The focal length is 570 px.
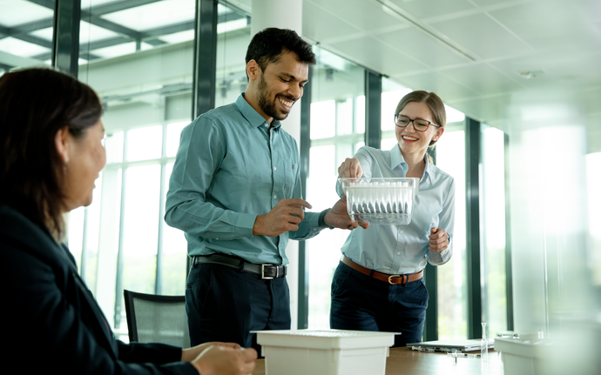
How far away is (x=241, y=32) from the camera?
4.21 meters

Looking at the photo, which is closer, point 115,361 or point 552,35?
point 115,361

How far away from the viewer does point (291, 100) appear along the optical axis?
193 centimetres

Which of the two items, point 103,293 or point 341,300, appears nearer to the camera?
point 341,300

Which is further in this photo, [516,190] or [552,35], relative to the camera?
[552,35]

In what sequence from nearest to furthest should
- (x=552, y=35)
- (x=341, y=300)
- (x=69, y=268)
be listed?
1. (x=69, y=268)
2. (x=341, y=300)
3. (x=552, y=35)

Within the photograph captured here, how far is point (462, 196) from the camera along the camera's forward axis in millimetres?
7227

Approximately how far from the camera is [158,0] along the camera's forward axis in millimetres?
3738

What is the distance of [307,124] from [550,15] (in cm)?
210

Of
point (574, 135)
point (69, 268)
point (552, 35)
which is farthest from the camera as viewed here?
point (552, 35)

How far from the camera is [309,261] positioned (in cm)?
489

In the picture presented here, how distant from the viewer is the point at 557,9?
13.9 feet

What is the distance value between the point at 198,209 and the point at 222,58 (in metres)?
2.62

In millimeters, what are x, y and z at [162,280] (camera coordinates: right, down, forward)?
(-898, 606, 3678)

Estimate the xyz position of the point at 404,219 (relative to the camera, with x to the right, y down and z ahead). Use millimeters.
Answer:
(296, 92, 1608)

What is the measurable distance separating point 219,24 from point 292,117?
939 millimetres

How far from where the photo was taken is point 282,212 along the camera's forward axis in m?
1.59

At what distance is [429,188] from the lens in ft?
7.88

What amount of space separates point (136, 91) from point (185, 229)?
205 cm

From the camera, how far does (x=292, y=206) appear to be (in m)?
1.61

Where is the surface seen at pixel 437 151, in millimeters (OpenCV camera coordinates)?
(1689, -440, 6961)

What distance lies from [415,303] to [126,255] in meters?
1.94

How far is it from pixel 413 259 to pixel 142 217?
1926 millimetres
